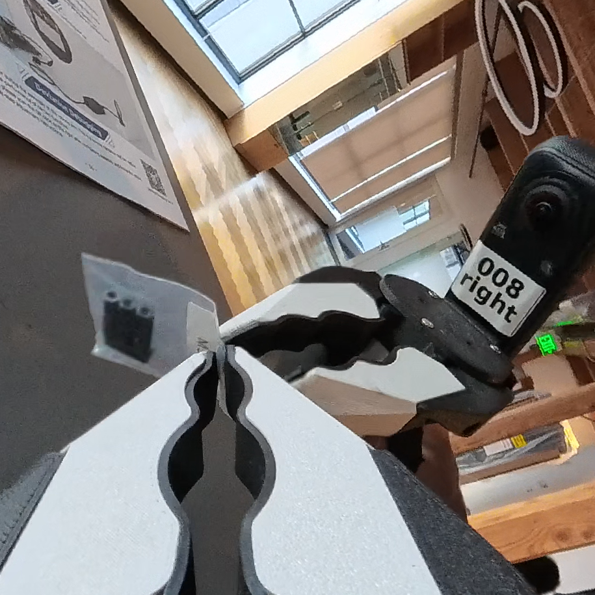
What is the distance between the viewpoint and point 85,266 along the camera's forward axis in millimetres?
118

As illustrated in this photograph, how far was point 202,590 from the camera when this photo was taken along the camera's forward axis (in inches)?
7.51

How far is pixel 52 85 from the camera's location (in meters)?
0.275

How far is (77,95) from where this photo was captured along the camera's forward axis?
300 millimetres

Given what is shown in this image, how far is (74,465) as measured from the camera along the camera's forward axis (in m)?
0.084

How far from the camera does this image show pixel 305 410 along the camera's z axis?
0.106 m
